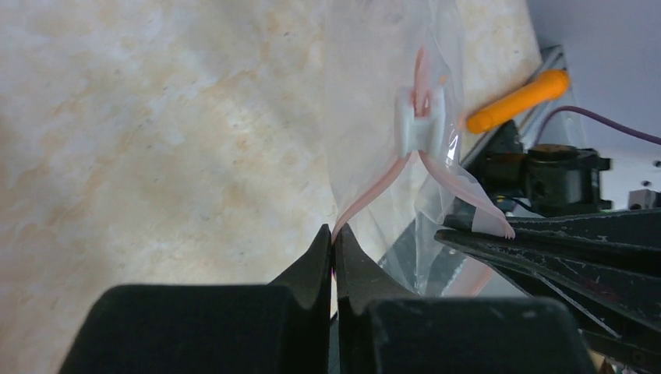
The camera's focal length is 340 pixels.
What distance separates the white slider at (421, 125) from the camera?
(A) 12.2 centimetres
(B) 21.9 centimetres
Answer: A
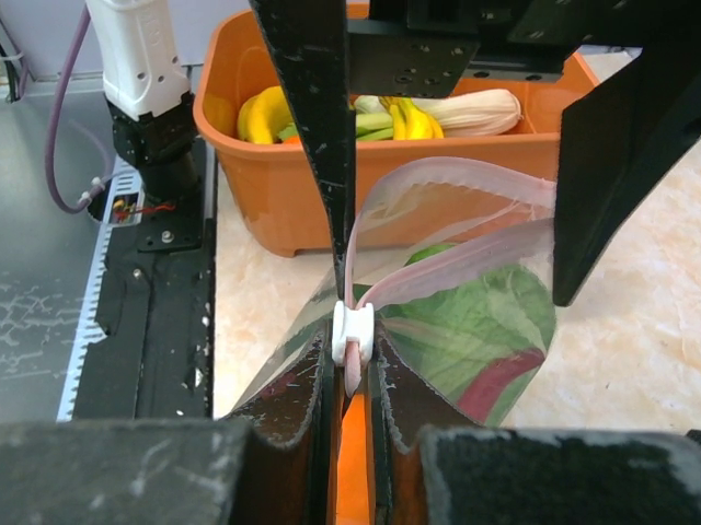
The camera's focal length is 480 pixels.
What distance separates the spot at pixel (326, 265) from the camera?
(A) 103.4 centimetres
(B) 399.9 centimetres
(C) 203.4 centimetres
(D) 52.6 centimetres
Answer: D
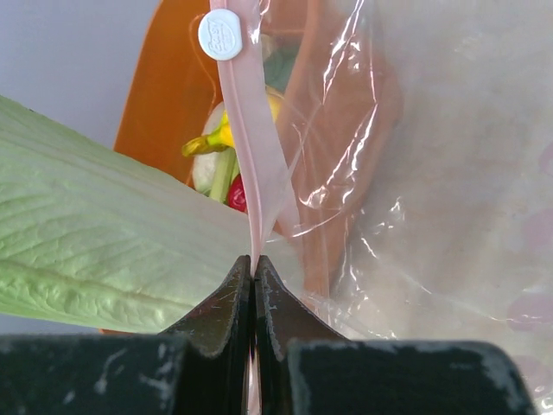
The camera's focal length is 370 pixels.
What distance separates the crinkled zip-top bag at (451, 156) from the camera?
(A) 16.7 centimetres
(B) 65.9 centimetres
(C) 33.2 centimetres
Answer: C
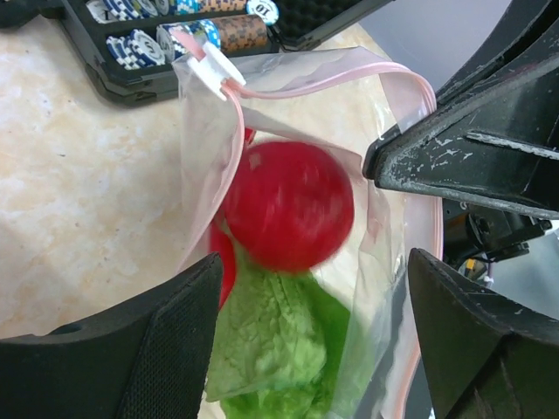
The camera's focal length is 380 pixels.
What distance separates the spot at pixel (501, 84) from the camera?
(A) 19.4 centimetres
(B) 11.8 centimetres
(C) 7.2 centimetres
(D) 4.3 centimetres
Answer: B
